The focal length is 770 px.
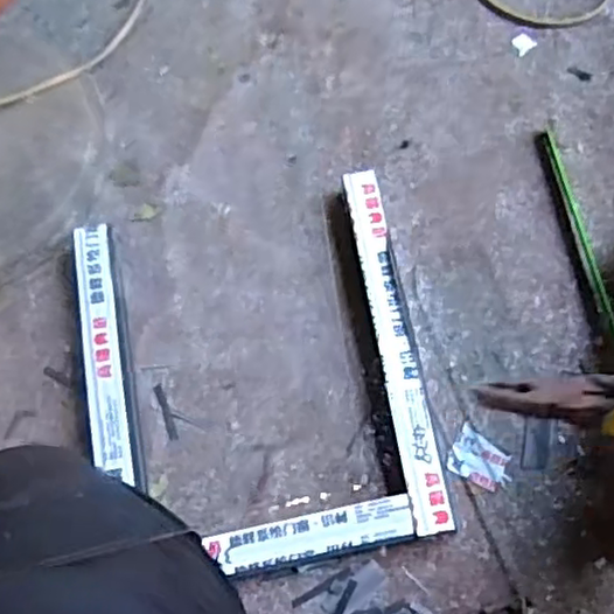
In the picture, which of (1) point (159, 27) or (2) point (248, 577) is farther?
(1) point (159, 27)

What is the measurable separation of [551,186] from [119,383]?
23.92 inches

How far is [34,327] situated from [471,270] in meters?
0.566

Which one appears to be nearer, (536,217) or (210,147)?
(536,217)

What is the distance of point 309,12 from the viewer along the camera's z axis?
3.955ft

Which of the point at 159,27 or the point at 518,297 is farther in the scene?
the point at 159,27

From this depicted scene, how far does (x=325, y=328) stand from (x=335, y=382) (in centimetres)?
7.5

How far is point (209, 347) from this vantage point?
0.981 meters

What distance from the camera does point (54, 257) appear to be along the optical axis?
3.442 feet

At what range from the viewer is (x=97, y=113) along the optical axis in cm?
112.9

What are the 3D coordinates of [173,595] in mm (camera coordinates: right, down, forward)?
(-75, 161, 416)

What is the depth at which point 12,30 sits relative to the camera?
47.00 inches

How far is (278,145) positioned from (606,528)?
0.667 metres

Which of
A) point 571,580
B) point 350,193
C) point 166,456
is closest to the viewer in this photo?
point 571,580

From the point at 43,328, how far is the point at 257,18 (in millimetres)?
550

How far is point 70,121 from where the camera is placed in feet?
3.665

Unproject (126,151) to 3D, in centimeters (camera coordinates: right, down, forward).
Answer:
(-24.1, -20.3, 111.5)

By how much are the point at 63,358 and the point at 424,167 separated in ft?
1.756

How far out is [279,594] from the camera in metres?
0.840

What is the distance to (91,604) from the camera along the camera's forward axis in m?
0.378

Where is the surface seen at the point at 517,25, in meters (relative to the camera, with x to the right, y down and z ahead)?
(0.308, -0.399, 1.168)

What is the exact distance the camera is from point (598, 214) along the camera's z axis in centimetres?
101.8

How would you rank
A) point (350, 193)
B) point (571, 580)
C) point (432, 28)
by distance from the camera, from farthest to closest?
point (432, 28)
point (350, 193)
point (571, 580)
